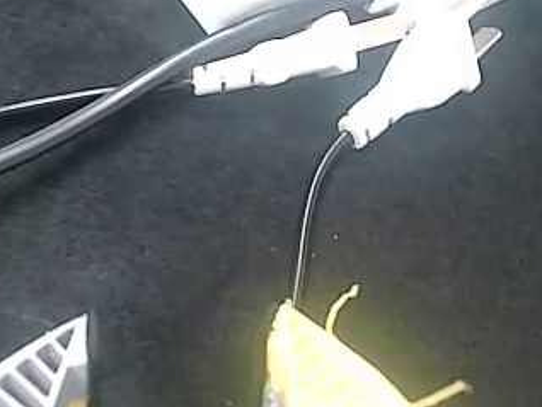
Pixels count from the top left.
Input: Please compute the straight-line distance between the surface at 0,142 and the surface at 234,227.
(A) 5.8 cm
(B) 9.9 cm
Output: (A)
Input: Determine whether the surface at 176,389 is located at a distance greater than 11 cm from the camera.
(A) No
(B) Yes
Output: (B)
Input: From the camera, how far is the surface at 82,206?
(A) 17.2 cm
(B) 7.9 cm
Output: (A)
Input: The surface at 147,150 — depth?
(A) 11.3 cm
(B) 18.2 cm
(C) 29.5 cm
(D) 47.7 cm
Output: (B)
